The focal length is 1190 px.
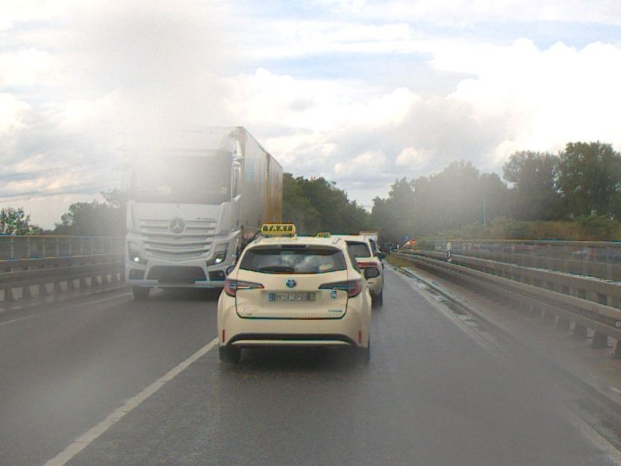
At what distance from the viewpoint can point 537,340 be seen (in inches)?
621

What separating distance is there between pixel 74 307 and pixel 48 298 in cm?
219

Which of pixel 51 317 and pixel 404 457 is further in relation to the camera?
pixel 51 317

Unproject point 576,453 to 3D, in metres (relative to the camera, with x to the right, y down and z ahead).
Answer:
(1.86, 1.46, 8.18)

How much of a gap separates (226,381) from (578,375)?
3.64m

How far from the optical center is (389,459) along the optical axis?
796 cm

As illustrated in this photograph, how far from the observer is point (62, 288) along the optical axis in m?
28.9

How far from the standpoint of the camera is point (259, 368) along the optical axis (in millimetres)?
13208

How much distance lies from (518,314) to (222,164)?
9938 millimetres

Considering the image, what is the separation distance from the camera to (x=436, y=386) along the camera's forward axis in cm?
1153

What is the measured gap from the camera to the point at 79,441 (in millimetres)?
8665

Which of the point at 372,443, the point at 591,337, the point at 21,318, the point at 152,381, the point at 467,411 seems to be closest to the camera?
the point at 372,443

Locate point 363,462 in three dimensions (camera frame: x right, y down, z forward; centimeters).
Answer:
(35, 146, 790)

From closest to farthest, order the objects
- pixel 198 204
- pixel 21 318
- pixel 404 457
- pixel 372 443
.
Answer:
pixel 404 457
pixel 372 443
pixel 21 318
pixel 198 204

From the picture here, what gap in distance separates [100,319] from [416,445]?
12.9 metres

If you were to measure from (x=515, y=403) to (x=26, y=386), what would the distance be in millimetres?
4687

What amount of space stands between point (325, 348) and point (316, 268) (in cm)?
84

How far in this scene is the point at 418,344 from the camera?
1630cm

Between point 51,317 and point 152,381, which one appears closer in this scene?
point 152,381

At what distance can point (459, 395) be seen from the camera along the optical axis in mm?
11102

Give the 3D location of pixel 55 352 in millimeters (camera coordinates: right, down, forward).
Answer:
(-3196, 1436, 15170)

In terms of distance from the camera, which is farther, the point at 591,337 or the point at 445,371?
the point at 591,337

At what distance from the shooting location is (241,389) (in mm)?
12328
